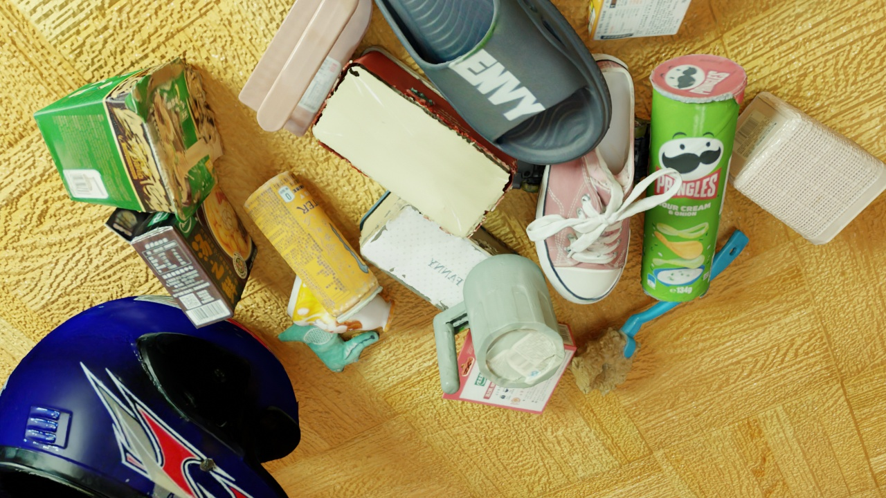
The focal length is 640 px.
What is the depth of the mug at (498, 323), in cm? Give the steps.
Edges: (506, 253), (505, 387)
Actual size parallel to the image plane ≈ 12.6 cm
Size in the image = √((506 − 505)² + (387 − 253)²) = 134 px
Depth = focal length × actual size / size in the image = 640 × 12.6 / 134 = 60.2 cm
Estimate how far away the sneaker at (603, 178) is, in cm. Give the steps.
Edges: (633, 82), (549, 282)
Actual size parallel to the image plane ≈ 18.8 cm
Size in the image = √((633 − 549)² + (282 − 82)²) = 217 px
Depth = focal length × actual size / size in the image = 640 × 18.8 / 217 = 55.4 cm
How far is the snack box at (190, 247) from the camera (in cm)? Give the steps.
Edges: (119, 207), (219, 321)
Actual size parallel to the image plane ≈ 14.2 cm
Size in the image = √((219 − 119)² + (321 − 207)²) = 152 px
Depth = focal length × actual size / size in the image = 640 × 14.2 / 152 = 59.8 cm
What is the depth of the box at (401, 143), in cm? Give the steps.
Edges: (334, 85), (499, 200)
Actual size parallel to the image plane ≈ 17.3 cm
Size in the image = √((499 − 334)² + (200 − 85)²) = 201 px
Depth = focal length × actual size / size in the image = 640 × 17.3 / 201 = 55.1 cm
